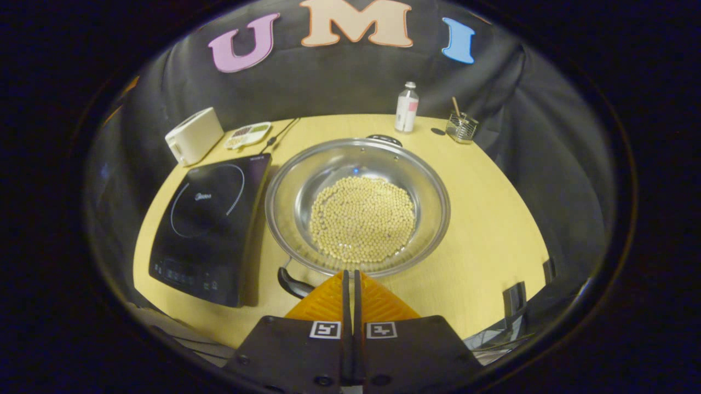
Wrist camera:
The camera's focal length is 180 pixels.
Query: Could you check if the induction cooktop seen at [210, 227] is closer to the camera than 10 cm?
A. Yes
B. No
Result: B
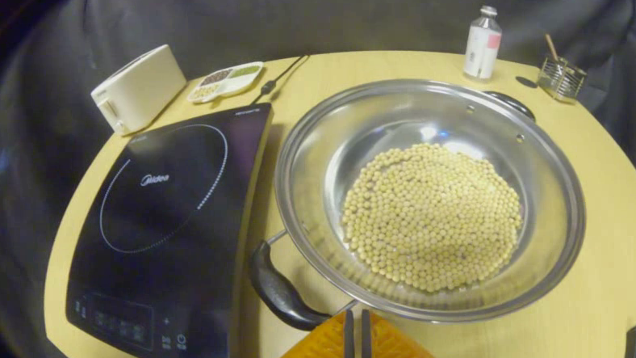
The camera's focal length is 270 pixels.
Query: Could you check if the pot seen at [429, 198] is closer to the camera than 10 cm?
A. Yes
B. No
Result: B
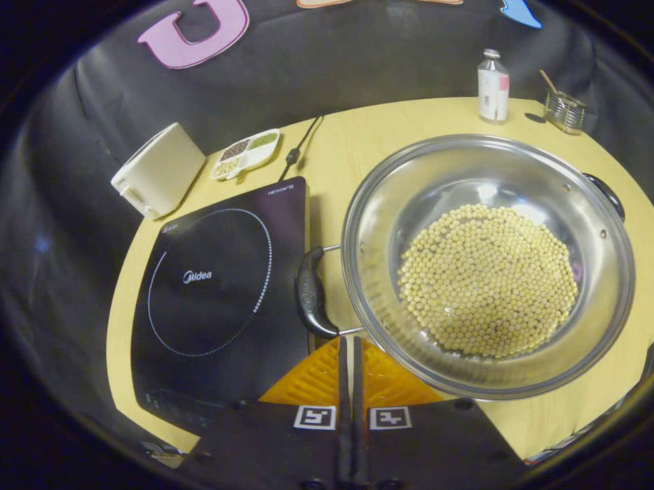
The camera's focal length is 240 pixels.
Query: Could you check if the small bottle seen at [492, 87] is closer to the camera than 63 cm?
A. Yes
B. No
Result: A
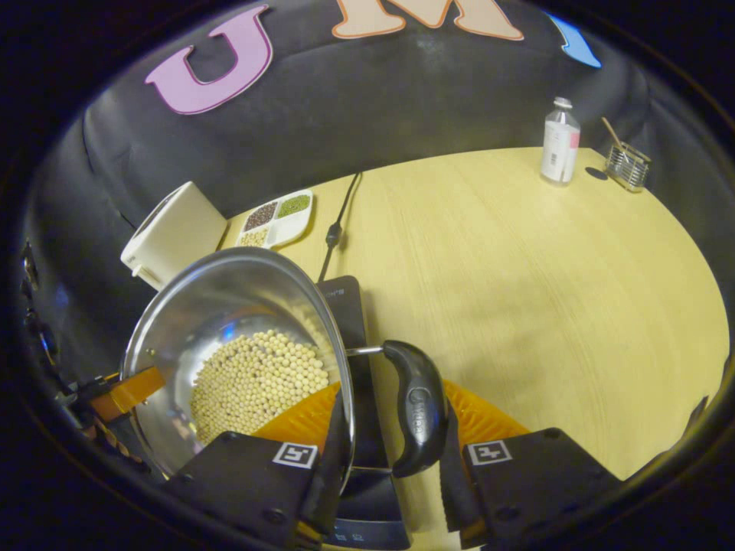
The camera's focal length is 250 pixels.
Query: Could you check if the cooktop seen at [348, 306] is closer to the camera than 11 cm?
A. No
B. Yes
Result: A
